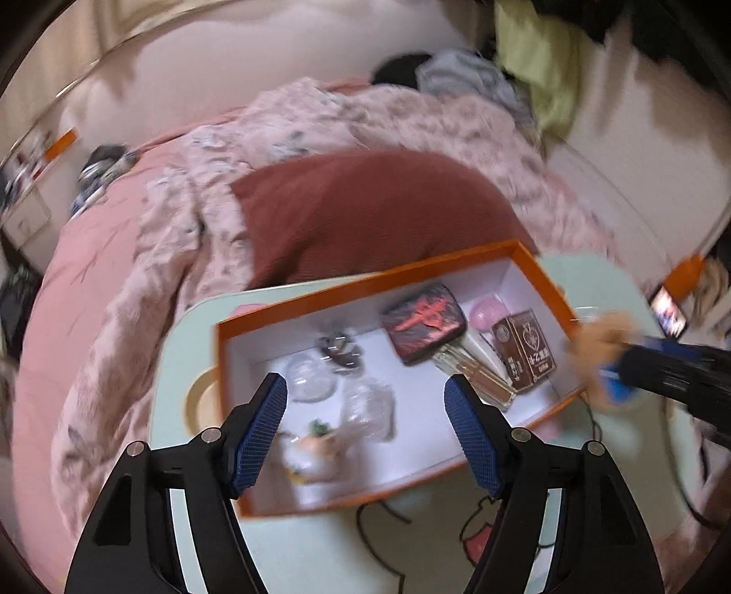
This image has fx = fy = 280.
> How distant is the spot at [426, 395] from the spot at [181, 497], in m?
0.218
> The orange box near [365, 283] — depth, in m?
0.191
> Find a brown card box and give the pixel.
[526, 352]
> distance camera the spot at [351, 330]
In m, please.
0.224
> Find the maroon pillow and give the pixel.
[365, 205]
